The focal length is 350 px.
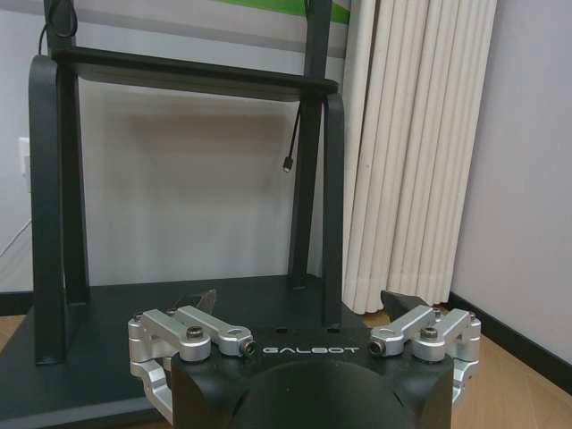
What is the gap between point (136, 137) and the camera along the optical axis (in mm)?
842

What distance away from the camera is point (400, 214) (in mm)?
944

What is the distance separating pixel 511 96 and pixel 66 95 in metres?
1.015

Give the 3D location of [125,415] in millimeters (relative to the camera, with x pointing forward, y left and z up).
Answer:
(508, 230, -289)

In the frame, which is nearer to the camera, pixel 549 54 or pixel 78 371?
pixel 78 371

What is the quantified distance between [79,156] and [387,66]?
71.4cm

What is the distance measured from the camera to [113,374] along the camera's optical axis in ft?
1.879

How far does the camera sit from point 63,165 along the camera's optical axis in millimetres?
681

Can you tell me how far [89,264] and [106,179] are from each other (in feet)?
0.729

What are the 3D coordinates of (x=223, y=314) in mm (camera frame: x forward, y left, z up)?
(778, 130, -215)

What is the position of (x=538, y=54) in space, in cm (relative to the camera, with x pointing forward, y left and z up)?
(81.2, -60.0, 38.5)

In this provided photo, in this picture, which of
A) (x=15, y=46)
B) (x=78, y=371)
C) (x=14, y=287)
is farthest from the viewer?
(x=14, y=287)

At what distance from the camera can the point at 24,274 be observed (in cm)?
85.2

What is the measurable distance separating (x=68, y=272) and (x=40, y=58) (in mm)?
420

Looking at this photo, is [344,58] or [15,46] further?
[344,58]

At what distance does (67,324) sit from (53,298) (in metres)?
0.148

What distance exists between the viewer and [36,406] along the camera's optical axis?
497 millimetres

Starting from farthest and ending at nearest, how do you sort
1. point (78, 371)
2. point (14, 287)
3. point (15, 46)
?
1. point (14, 287)
2. point (15, 46)
3. point (78, 371)

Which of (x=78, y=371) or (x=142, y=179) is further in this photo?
(x=142, y=179)

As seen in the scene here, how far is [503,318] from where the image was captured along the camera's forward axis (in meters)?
0.908

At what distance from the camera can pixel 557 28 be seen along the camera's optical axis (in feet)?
2.536

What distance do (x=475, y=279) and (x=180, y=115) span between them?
91.7cm

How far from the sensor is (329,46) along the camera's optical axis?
3.037ft
